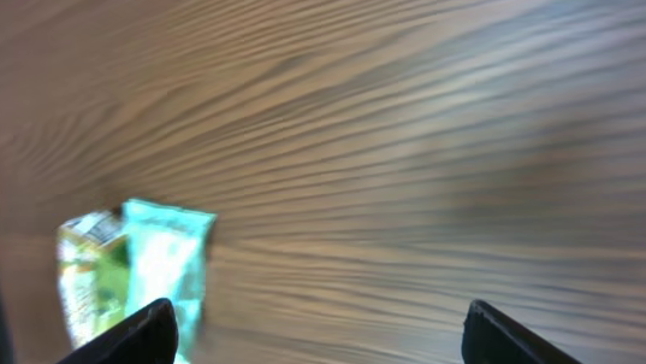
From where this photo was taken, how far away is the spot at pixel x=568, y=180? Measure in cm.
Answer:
~18.9 centimeters
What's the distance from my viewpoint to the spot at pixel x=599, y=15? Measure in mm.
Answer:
~173 millimeters
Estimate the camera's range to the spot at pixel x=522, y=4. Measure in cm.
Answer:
~18.5 centimeters
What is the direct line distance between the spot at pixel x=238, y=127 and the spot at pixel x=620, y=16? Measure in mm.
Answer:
~219 millimeters
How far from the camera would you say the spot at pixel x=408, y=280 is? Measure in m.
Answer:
~0.236 meters
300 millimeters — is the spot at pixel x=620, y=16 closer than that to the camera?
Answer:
yes
